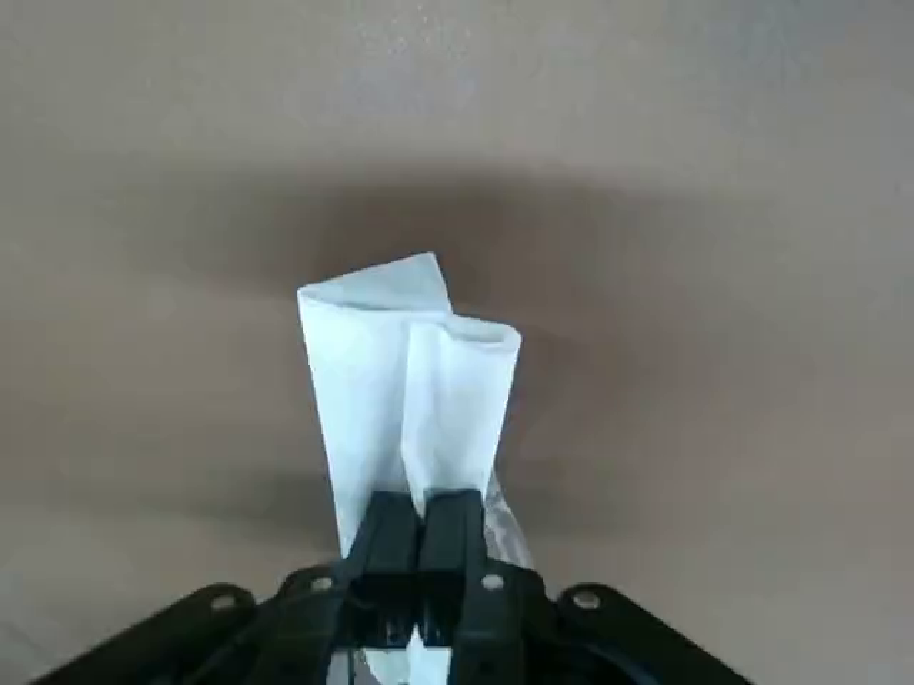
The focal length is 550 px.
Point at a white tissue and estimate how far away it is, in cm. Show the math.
Location: (410, 377)
Endpoints: (324, 435), (505, 404)
Size in pixels = sqrt((505 - 324)^2 + (435 - 404)^2) = 184 px
True size ≈ 5.1 cm
Distance = focal length * true size / size in pixels = 550 * 5.1 / 184 = 15.2 cm
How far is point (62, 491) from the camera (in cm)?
17.6
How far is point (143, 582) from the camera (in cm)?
18.9
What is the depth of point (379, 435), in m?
0.152
